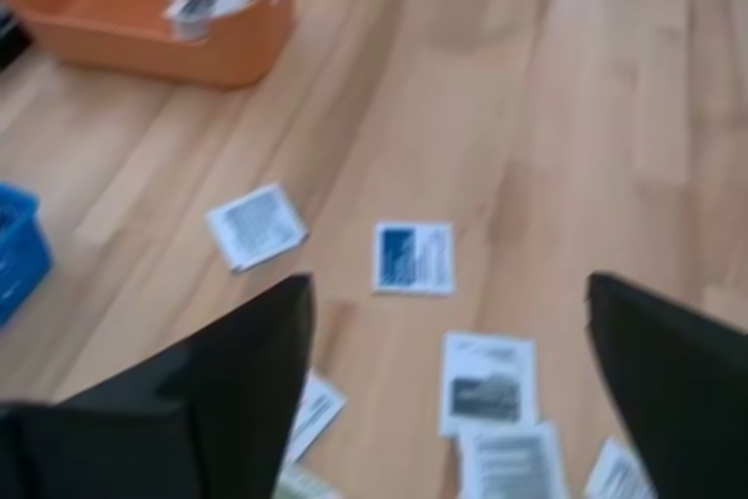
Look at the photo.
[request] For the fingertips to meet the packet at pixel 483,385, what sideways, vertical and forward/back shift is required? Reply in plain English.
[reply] Estimate: 32 mm to the right, 135 mm down and 145 mm forward.
